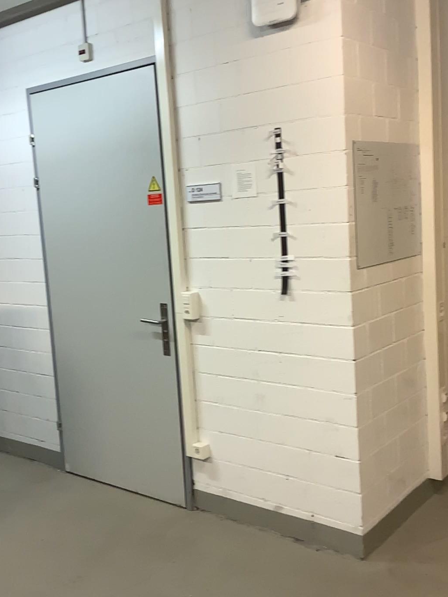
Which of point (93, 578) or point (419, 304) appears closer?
point (93, 578)

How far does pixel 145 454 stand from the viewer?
3.86 meters

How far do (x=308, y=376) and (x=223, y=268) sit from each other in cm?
66

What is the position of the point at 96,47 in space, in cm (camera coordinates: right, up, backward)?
(-68, 135, -368)

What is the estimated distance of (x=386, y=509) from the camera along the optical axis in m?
3.29

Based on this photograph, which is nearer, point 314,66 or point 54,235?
point 314,66

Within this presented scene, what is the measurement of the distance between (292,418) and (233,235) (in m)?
0.89

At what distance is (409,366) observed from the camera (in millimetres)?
3361

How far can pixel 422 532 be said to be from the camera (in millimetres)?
3268

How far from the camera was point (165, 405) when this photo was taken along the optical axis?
146 inches

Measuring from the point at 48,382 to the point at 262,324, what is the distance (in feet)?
5.78

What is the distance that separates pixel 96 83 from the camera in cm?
371

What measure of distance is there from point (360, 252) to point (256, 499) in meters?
1.34

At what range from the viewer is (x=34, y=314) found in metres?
4.33

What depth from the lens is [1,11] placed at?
3847 mm

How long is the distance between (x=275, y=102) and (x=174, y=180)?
69cm

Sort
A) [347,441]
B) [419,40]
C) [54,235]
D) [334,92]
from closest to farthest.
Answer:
[334,92]
[347,441]
[419,40]
[54,235]

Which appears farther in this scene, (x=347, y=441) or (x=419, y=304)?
(x=419, y=304)

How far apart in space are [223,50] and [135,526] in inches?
92.9

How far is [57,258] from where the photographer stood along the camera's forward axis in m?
4.12

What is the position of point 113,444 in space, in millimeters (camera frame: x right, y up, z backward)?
(-643, -846, -4034)

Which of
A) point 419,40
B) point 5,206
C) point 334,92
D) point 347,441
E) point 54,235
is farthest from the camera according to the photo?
point 5,206

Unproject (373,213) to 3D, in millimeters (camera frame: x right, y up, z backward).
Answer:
(674, 383, -3107)
